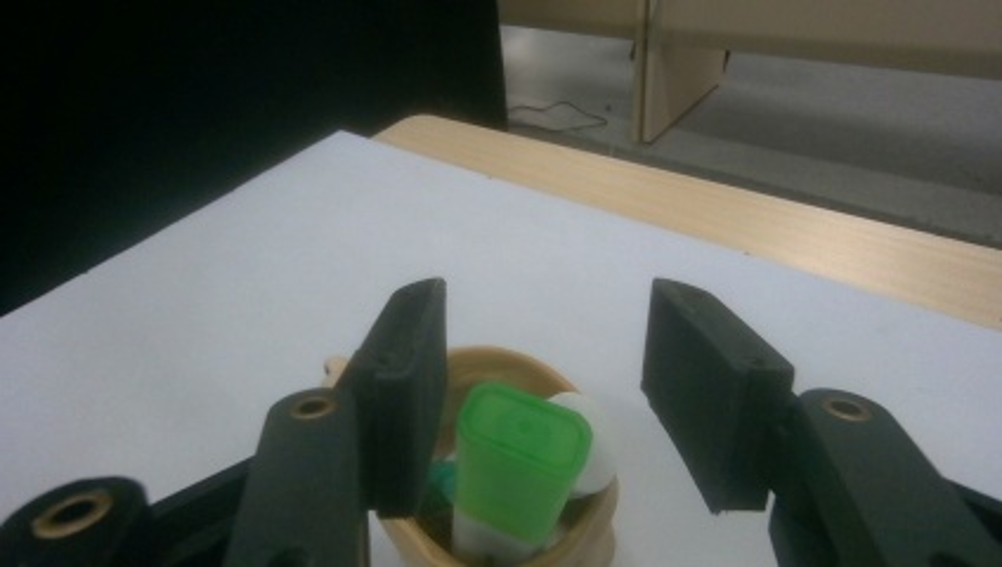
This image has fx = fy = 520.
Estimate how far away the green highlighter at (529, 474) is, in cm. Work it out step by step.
True size ≈ 2.3 cm
Edge pixels: (458, 472), (578, 476)
Size in pixels = sqrt((578 - 458)^2 + (476 - 472)^2) = 120 px
Distance from the camera = focal length * true size / size in pixels = 520 * 2.3 / 120 = 10.0 cm
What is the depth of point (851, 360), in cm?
24.1
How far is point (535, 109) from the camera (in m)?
2.035
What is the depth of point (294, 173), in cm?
46.0
